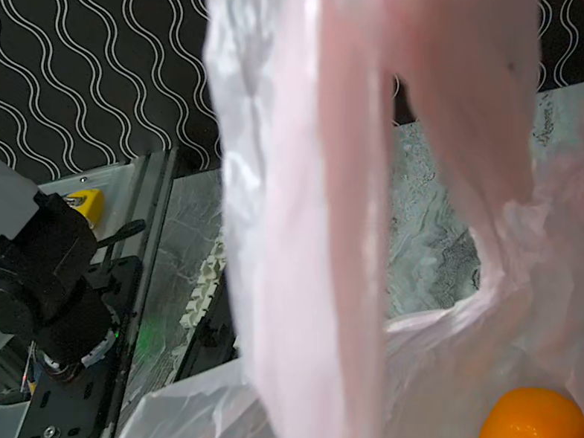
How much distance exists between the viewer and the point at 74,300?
447 millimetres

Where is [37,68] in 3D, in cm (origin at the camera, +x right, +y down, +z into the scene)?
(-30.9, -17.4, 64.7)

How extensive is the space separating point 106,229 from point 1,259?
0.841 feet

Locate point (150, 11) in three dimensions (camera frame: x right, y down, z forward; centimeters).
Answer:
(-16.4, -22.9, 60.9)

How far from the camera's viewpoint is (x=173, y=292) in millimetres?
528

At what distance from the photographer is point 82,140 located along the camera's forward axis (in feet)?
2.331

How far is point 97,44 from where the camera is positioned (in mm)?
631

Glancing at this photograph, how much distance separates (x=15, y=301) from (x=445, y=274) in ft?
1.157

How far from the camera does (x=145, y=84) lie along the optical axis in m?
0.665

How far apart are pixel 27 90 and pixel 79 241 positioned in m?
0.336

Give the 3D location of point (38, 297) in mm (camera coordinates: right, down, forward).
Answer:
(-193, 57, 405)

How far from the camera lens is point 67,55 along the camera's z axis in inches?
25.12

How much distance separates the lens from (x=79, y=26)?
61.7 centimetres

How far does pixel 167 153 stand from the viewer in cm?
72.2

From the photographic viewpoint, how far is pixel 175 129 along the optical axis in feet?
2.321
